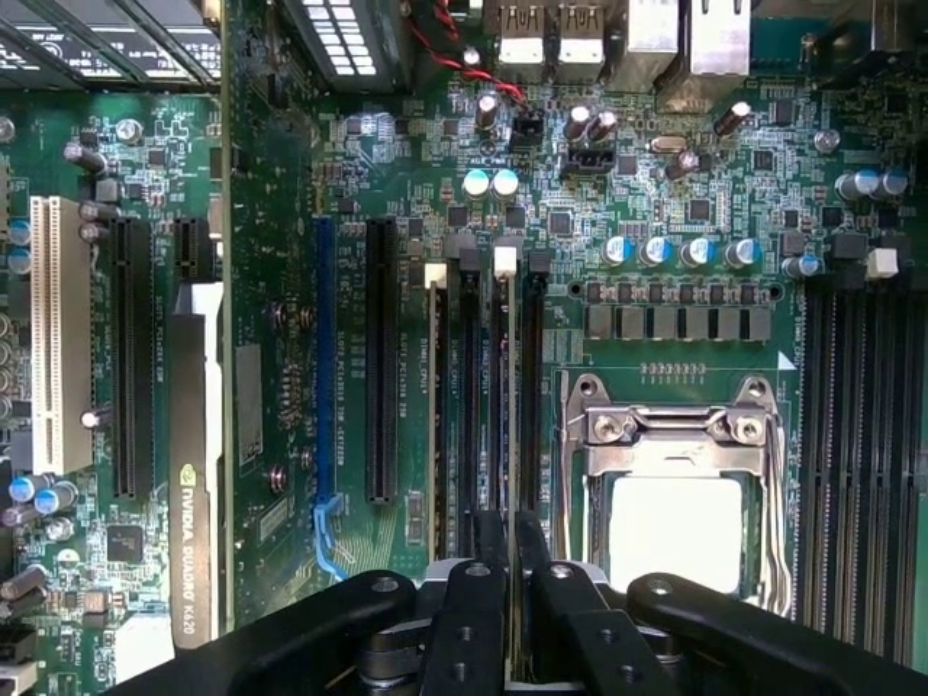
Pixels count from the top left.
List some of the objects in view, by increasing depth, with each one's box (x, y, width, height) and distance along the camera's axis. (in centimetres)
1. white PCI slot: [30, 197, 61, 279]; 17.2 cm
2. silver capacitor: [476, 94, 23, 36]; 17.3 cm
3. silver capacitor: [64, 142, 43, 32]; 17.4 cm
4. silver capacitor: [564, 106, 28, 35]; 17.4 cm
5. black PCI slot: [519, 251, 32, 259]; 17.4 cm
6. silver capacitor: [587, 110, 31, 32]; 17.5 cm
7. silver capacitor: [664, 149, 35, 32]; 17.5 cm
8. silver capacitor: [78, 200, 42, 22]; 17.6 cm
9. silver capacitor: [713, 102, 38, 36]; 17.6 cm
10. silver capacitor: [871, 168, 38, 32]; 17.9 cm
11. silver capacitor: [835, 170, 45, 32]; 17.9 cm
12. black RAM slot: [110, 219, 44, 281]; 17.9 cm
13. silver capacitor: [782, 254, 39, 26]; 18.0 cm
14. black PCI slot: [365, 219, 34, 286]; 18.4 cm
15. green computer motherboard: [0, 3, 928, 692]; 18.5 cm
16. silver capacitor: [813, 129, 28, 26]; 18.5 cm
17. black RAM slot: [457, 270, 24, 287]; 18.5 cm
18. black PCI slot: [796, 286, 132, 378]; 18.8 cm

